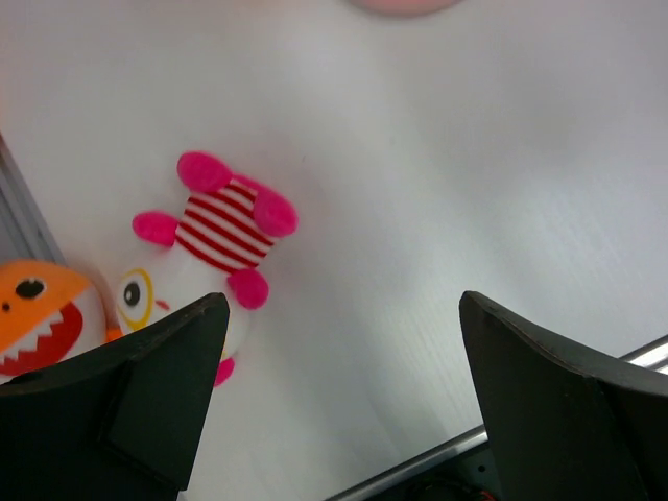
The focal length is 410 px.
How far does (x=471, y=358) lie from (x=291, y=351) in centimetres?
27.8

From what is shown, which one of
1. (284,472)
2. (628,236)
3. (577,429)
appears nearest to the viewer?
(577,429)

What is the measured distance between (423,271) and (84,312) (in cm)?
31.0

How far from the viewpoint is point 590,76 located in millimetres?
364

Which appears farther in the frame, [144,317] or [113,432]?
[144,317]

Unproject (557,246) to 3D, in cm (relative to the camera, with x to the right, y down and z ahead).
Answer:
(19.8, -0.4, 36.8)

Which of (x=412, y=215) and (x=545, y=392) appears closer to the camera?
(x=545, y=392)

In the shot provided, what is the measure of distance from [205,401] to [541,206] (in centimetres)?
34.2

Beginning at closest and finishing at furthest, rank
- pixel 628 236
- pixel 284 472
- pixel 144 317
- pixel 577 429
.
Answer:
pixel 577 429 → pixel 144 317 → pixel 628 236 → pixel 284 472

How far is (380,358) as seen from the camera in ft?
1.261

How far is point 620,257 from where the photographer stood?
1.189 ft

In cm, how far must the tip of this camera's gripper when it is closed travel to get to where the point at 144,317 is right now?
24.1

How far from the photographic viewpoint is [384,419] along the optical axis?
384mm

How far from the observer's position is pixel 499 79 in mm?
372

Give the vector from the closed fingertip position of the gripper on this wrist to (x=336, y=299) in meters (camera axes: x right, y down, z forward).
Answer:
(-0.004, 0.026, 0.239)

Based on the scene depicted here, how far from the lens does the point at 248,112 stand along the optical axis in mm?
395

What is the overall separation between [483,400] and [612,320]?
313 millimetres

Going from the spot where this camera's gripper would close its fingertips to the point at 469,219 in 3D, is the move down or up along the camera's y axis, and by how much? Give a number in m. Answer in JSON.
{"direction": "up", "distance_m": 0.048}

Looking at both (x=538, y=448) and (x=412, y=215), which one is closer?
(x=538, y=448)

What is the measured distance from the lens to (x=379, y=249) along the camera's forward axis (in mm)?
384

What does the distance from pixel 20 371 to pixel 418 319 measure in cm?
34.7

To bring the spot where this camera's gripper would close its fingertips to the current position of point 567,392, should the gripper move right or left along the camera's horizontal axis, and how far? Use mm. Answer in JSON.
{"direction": "right", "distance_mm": 42}

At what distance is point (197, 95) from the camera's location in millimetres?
400

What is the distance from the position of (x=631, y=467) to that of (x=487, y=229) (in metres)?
0.329

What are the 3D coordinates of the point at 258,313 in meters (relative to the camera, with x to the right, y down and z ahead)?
(-0.078, 0.061, 0.395)

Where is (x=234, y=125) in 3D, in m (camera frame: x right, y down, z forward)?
(-0.102, -0.122, 0.397)

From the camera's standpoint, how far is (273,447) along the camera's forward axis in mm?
395
